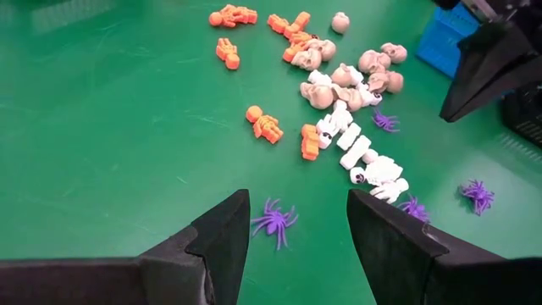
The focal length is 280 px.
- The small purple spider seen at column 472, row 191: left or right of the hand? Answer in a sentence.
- In the photo, the small purple spider seen at column 472, row 191 is found to the right of the gripper.
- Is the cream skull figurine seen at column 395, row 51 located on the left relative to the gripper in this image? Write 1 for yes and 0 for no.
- 0
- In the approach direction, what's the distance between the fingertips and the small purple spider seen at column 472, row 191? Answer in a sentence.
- Only counting the approach direction, the small purple spider seen at column 472, row 191 is forward of the fingertip plane by 5.6 inches.
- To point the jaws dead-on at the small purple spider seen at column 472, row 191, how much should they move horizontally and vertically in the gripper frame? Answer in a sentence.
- The sideways and vertical offset from the gripper's axis to the small purple spider seen at column 472, row 191 is 7.3 inches right and 2.7 inches down.
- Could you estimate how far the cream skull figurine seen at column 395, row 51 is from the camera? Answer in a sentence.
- In this image, the depth of the cream skull figurine seen at column 395, row 51 is roughly 12.7 inches.
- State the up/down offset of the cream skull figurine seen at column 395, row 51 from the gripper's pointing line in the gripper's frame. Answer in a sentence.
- In the gripper frame, the vertical correction needed to align with the cream skull figurine seen at column 395, row 51 is 2.3 inches up.
